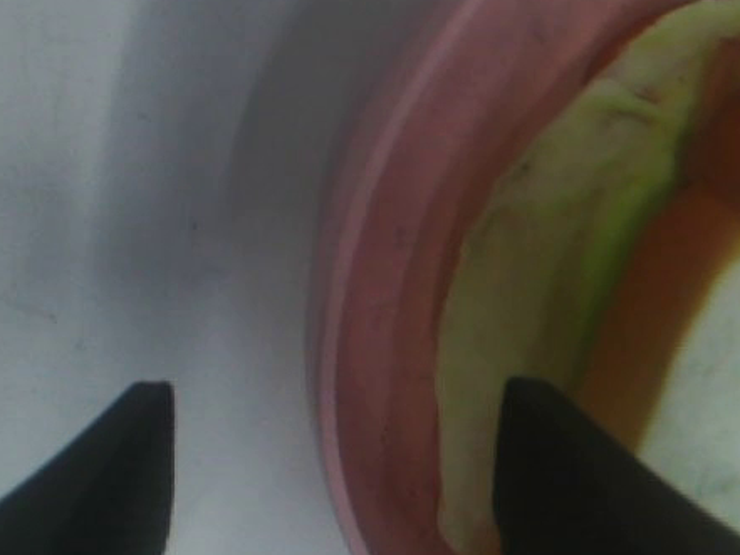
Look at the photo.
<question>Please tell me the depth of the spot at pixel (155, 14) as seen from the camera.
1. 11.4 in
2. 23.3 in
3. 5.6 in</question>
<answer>3</answer>
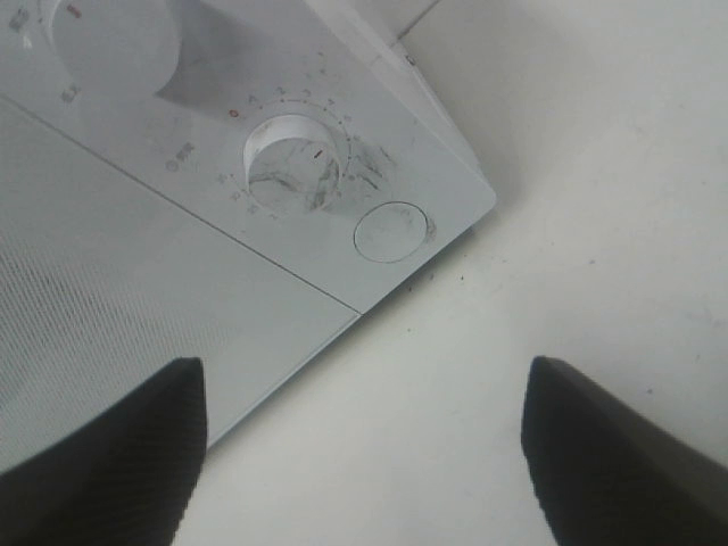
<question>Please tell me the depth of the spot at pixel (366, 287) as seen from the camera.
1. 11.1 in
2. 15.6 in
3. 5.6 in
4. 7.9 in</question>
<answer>1</answer>
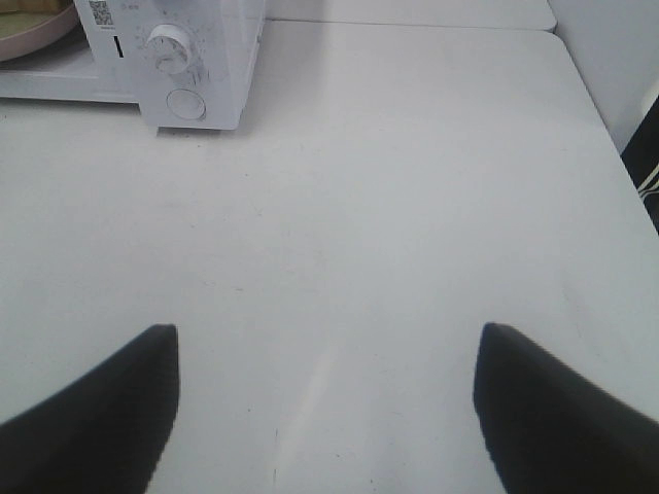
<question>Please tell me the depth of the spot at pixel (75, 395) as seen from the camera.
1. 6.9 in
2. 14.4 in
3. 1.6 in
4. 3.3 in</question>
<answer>4</answer>
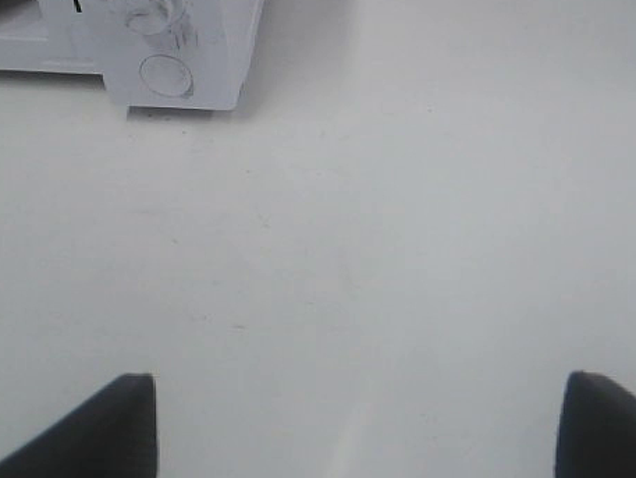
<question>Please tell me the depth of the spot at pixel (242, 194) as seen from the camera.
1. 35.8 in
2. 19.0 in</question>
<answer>2</answer>
